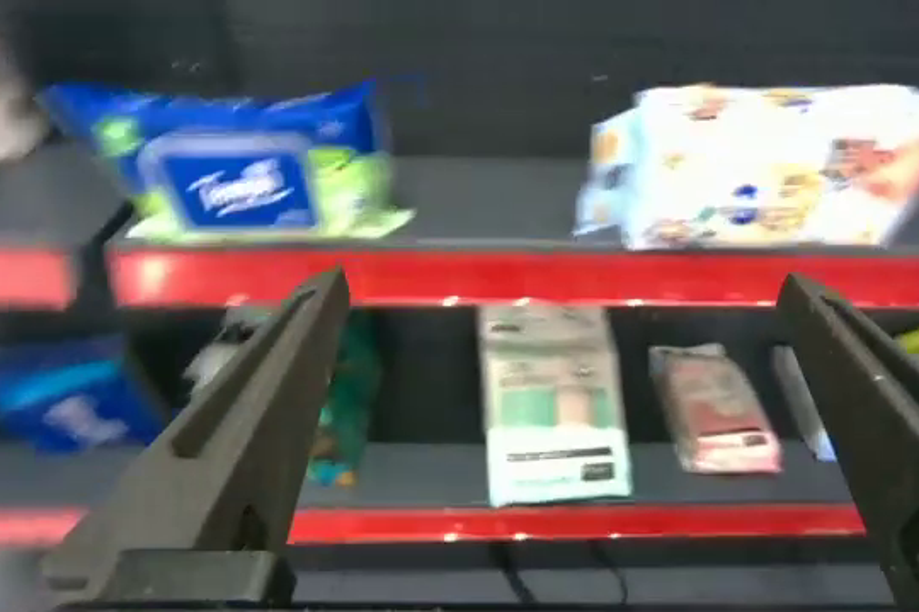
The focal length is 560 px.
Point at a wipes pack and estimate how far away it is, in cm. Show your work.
Position in the image: (240, 169)
Opposite edges: (226, 99), (226, 237)
Size in pixels = 237 - 99 = 138 px
True size ≈ 9.4 cm
Distance from the camera = focal length · true size / size in pixels = 560 · 9.4 / 138 = 38.1 cm
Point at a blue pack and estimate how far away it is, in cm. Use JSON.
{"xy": [67, 400], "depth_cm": 72.9}
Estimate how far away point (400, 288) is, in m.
0.413
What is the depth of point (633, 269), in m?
0.410
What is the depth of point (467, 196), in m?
0.457
